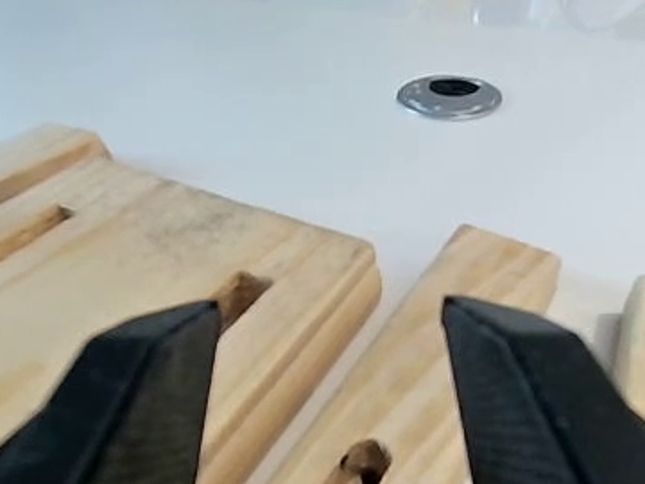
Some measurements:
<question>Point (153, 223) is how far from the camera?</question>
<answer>7.5 in</answer>
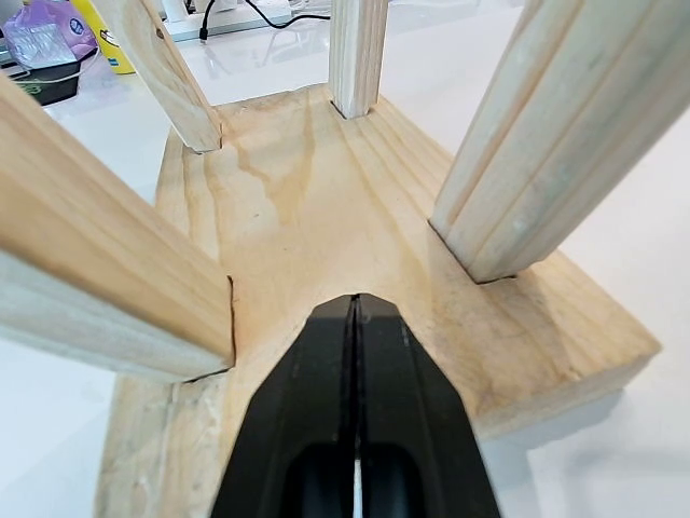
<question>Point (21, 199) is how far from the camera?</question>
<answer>2.6 in</answer>
